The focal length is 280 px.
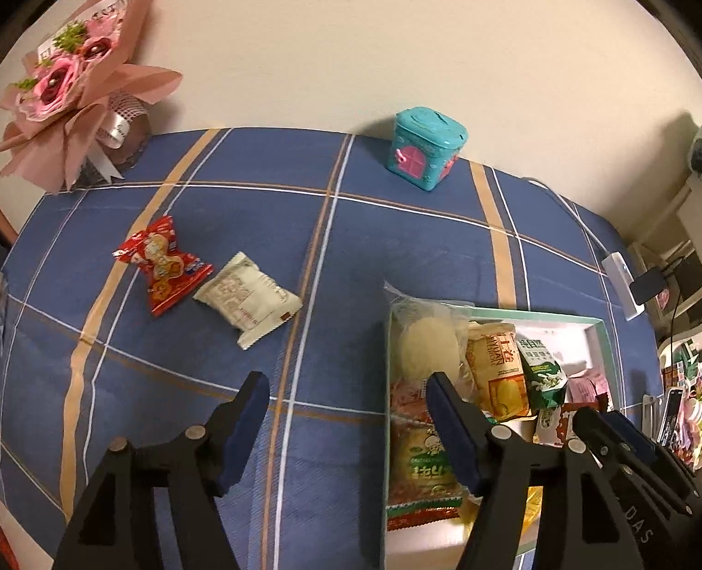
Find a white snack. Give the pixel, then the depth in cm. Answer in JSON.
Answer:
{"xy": [250, 303], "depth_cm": 21.9}

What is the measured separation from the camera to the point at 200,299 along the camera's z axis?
0.750 ft

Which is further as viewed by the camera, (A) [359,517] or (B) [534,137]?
(B) [534,137]

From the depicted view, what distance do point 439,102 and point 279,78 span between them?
0.755 ft

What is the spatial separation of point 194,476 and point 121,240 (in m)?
0.330

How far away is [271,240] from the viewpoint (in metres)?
0.272

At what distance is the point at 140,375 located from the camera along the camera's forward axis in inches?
7.46

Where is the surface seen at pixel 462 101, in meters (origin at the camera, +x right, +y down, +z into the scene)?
(0.160, -0.267, 0.321)

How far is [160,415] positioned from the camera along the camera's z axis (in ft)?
0.580

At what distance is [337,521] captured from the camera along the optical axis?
15.6cm

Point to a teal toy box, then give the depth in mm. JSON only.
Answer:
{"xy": [425, 147], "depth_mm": 288}

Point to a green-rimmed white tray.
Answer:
(595, 322)

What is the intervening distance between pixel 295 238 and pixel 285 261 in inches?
1.13

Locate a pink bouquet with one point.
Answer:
(71, 89)

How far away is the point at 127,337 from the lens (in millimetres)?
204

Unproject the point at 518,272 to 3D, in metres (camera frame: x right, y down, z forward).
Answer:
(0.196, -0.017, 0.289)

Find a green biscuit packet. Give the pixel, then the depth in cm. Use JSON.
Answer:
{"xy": [540, 372], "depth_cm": 18.6}

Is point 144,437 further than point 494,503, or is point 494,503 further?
point 144,437

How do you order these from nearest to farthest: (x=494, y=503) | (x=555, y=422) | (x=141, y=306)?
(x=494, y=503) < (x=555, y=422) < (x=141, y=306)

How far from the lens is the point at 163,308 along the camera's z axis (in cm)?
21.7

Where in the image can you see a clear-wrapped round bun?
[423, 344]

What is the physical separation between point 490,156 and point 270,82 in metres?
0.358

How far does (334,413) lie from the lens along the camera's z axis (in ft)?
0.659
